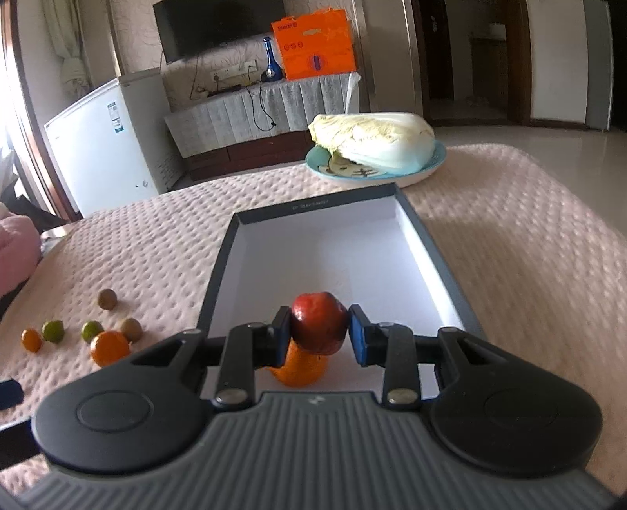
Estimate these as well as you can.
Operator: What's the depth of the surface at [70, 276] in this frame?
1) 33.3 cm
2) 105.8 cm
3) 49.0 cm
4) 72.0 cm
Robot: 1
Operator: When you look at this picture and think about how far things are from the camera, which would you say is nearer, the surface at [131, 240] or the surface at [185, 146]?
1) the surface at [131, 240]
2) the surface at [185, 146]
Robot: 1
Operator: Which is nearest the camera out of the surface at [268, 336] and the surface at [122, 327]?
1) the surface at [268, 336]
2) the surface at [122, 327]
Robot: 1
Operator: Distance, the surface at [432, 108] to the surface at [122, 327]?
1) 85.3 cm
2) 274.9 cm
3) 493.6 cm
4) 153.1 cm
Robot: 2
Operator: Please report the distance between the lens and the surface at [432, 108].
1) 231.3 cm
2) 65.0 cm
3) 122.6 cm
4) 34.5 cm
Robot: 1
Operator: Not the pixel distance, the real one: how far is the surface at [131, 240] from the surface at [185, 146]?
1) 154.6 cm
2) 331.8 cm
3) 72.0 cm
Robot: 1
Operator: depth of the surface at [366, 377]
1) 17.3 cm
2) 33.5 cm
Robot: 1
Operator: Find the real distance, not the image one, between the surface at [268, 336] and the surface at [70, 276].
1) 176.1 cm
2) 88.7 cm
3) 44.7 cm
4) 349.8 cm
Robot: 3
